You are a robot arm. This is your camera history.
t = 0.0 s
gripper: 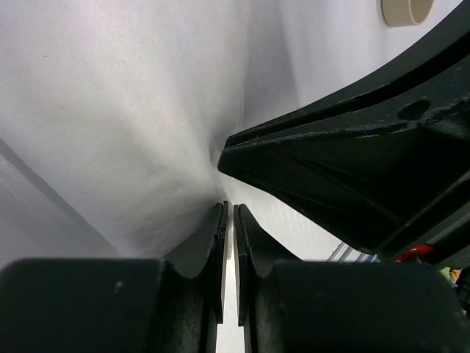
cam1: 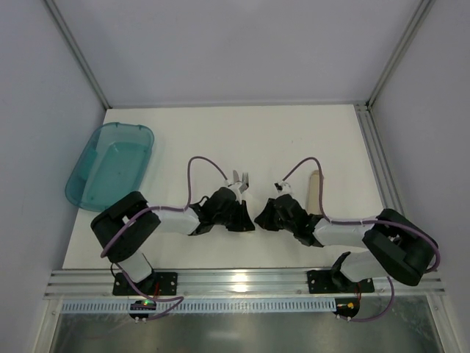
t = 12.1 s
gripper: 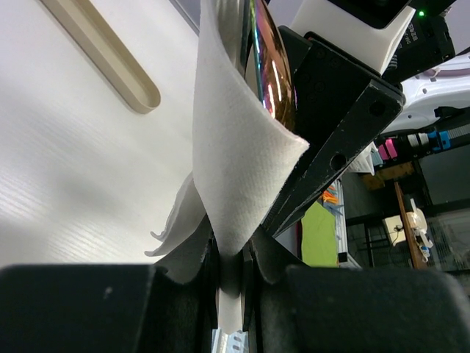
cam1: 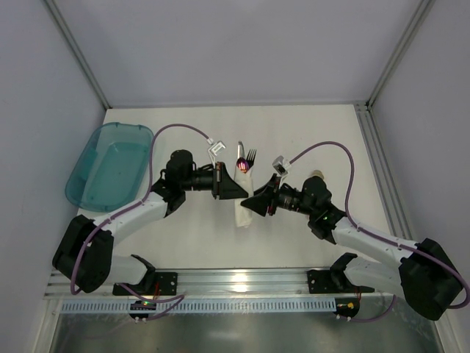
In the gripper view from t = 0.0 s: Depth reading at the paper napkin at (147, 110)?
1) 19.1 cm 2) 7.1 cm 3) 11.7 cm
3) 11.7 cm
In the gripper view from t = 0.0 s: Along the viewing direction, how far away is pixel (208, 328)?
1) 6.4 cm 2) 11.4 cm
1) 6.4 cm
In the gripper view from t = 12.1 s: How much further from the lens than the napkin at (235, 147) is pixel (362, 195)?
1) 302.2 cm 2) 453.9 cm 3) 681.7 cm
2) 453.9 cm
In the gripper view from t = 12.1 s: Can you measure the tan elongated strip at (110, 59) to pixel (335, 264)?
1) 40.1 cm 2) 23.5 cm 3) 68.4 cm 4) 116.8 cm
3) 68.4 cm
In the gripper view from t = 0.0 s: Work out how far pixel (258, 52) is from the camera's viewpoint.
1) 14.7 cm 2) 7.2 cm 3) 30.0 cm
1) 14.7 cm
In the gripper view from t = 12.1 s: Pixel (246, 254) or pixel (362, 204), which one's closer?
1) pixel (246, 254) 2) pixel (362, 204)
1) pixel (246, 254)
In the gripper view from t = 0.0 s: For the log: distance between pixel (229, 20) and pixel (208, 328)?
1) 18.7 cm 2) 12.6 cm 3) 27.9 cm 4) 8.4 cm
2) 12.6 cm
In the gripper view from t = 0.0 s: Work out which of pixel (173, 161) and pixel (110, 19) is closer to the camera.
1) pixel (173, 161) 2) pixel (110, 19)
2) pixel (110, 19)
